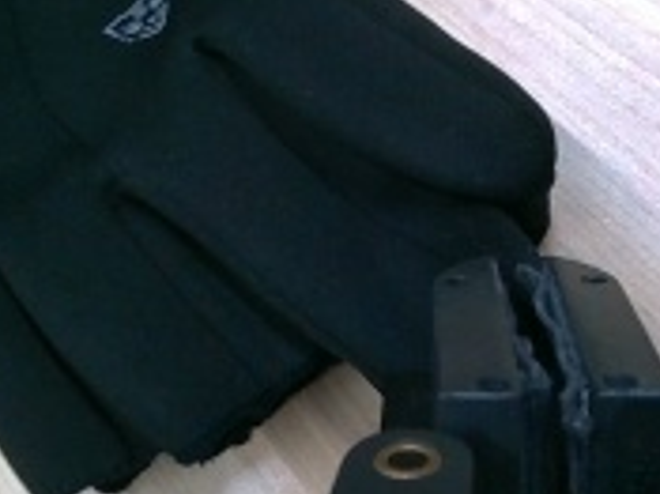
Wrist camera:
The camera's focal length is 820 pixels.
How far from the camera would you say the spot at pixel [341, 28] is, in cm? About 15.6 cm.
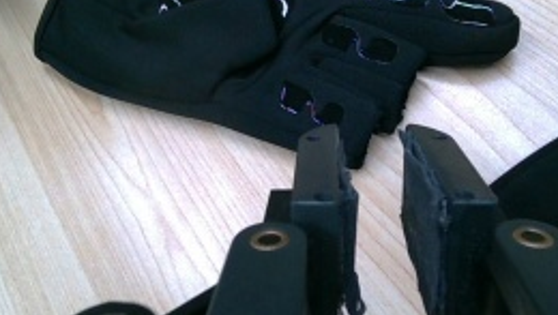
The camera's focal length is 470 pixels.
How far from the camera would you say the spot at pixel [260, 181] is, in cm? About 19.0 cm.
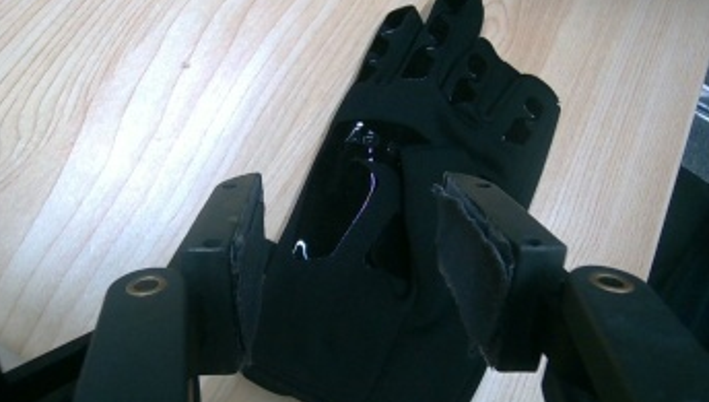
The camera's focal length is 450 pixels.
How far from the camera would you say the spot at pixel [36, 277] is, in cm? About 16.5 cm.
